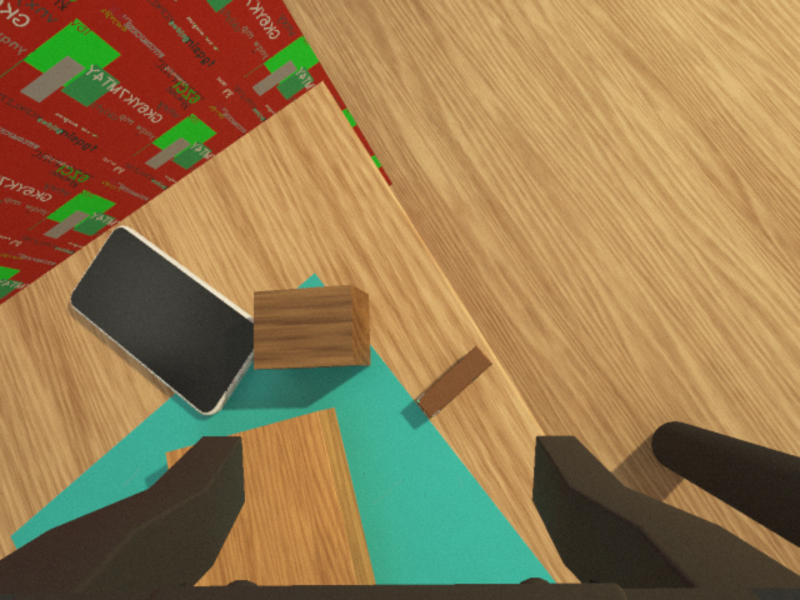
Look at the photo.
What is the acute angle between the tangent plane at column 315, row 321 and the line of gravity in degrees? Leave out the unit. 90
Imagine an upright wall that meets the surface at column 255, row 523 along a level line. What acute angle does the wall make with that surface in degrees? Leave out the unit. 90
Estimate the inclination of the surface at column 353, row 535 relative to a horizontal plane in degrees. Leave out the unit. 90
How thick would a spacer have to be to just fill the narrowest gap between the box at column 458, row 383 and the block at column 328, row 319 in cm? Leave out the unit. 4.1
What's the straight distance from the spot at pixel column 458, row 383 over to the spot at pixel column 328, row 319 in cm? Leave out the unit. 9.3
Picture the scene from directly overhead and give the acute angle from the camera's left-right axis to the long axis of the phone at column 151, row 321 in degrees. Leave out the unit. 34
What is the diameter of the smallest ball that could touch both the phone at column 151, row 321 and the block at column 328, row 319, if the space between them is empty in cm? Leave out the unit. 1.1
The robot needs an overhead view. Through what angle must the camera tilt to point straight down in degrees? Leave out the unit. 14
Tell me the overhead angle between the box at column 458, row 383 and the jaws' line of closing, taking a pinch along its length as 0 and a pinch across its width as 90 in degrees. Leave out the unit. 42
